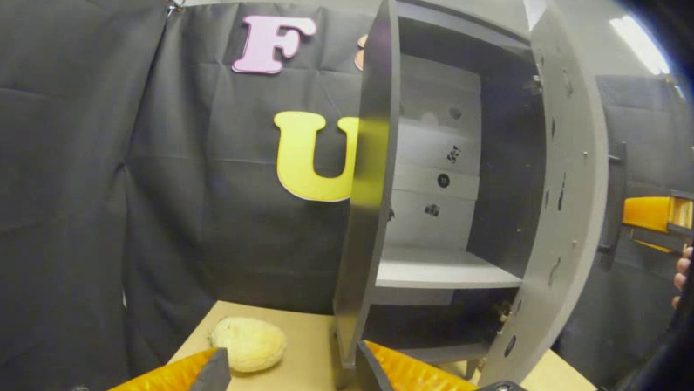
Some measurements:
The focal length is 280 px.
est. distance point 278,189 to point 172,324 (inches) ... 28
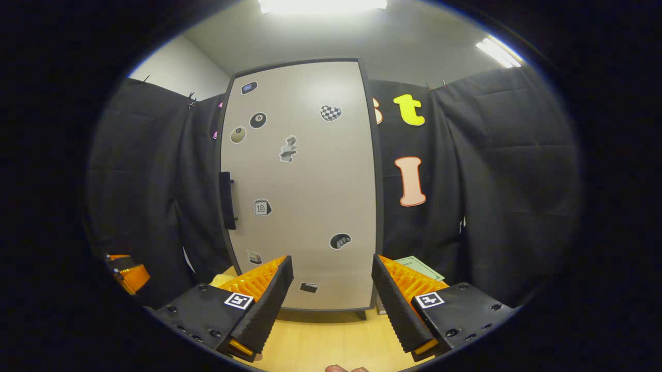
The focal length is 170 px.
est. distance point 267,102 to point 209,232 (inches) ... 33
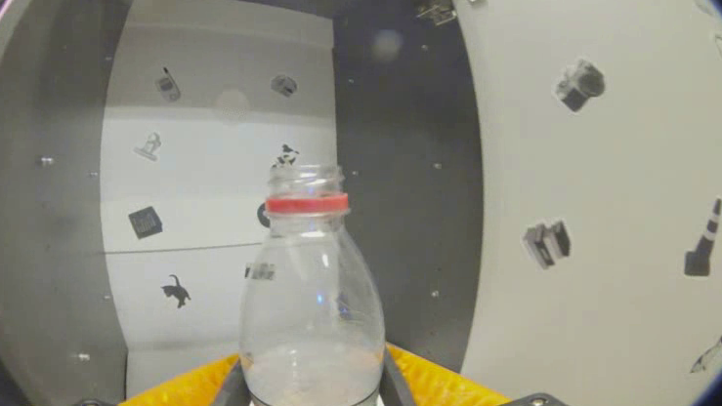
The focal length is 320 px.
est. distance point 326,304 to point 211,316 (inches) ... 15
